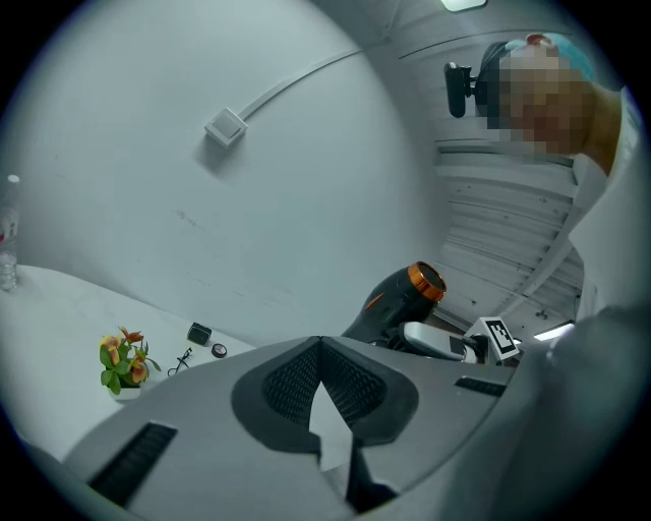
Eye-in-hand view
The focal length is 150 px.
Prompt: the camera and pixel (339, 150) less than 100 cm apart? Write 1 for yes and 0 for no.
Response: 1

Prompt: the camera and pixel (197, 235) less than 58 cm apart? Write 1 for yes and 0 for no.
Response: 1

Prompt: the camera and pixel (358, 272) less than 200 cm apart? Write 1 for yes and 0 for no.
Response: 1

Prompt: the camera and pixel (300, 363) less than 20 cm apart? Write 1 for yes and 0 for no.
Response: 1

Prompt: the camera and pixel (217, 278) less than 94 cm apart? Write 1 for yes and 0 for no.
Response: 1

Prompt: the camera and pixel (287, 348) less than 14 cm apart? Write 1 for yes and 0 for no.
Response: 1

